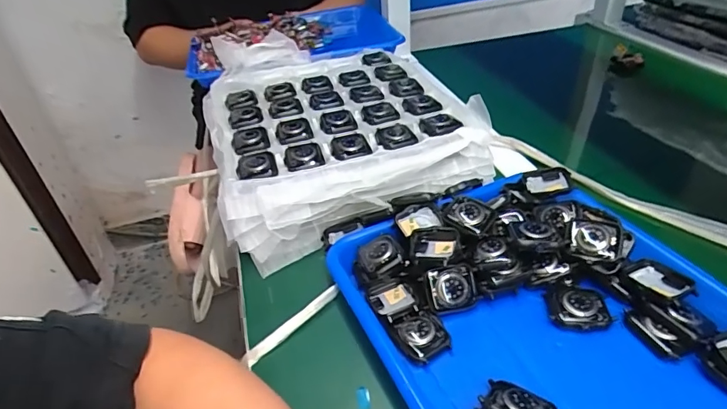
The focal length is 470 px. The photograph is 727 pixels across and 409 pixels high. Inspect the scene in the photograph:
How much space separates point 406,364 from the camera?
340 millimetres

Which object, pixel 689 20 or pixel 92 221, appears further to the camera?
pixel 92 221

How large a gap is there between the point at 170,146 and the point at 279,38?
0.88m

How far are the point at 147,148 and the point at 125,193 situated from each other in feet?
0.68

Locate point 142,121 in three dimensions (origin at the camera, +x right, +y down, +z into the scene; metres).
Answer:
(-0.692, -0.261, 1.464)

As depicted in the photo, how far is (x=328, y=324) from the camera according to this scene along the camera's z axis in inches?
15.41

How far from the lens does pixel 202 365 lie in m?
0.30

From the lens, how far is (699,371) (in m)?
0.32

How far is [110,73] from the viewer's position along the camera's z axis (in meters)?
1.32

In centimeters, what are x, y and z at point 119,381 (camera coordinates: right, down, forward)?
(-15.1, 11.0, 28.9)

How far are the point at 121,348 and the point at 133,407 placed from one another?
0.124 feet

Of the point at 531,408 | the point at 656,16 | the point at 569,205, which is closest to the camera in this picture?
the point at 531,408

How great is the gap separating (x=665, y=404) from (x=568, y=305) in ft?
0.28

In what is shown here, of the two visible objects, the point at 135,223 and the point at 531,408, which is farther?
the point at 135,223

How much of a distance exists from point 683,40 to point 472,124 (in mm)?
535

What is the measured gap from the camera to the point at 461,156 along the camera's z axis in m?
0.47

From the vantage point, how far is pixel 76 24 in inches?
48.01

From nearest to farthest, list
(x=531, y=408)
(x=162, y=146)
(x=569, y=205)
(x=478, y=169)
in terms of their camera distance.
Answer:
1. (x=531, y=408)
2. (x=569, y=205)
3. (x=478, y=169)
4. (x=162, y=146)

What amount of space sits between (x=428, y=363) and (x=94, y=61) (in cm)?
134.8

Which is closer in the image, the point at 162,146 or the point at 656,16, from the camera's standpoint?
the point at 656,16

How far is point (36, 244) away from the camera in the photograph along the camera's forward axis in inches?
45.23

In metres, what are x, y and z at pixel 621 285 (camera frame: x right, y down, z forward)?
(0.206, 0.065, 0.373)

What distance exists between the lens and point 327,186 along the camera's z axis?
0.44 m
